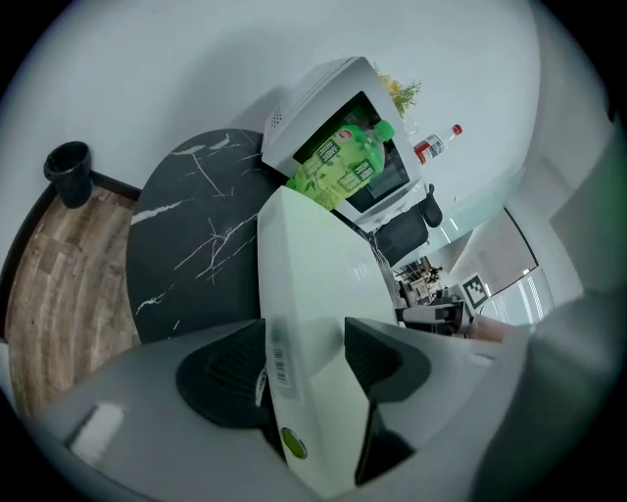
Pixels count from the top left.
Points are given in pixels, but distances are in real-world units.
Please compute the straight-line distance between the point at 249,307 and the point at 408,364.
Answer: I'd say 13.2 cm.
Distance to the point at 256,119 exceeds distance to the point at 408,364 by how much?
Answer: That's about 35.9 cm.
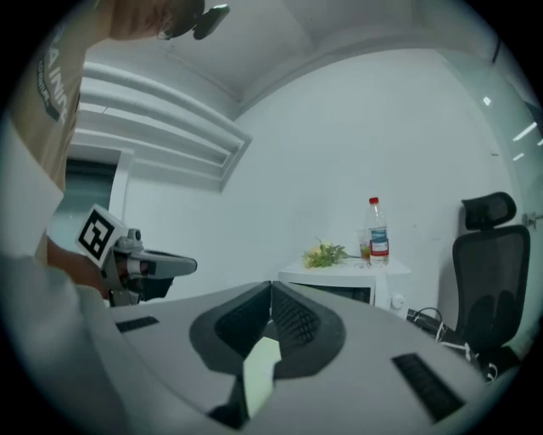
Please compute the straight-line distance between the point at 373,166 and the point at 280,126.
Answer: I'd say 79.5 cm.
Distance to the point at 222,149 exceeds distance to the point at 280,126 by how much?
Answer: That's about 36.0 cm.
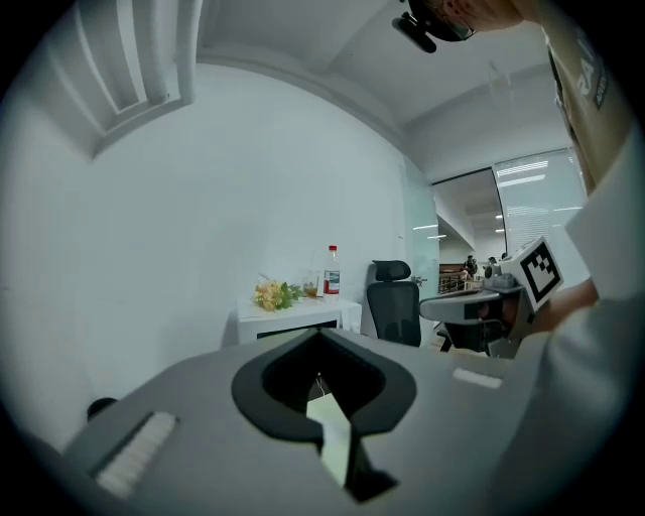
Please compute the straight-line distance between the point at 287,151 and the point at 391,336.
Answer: I'd say 136.1 cm.
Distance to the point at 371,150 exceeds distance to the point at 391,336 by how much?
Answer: That's about 35.6 cm.
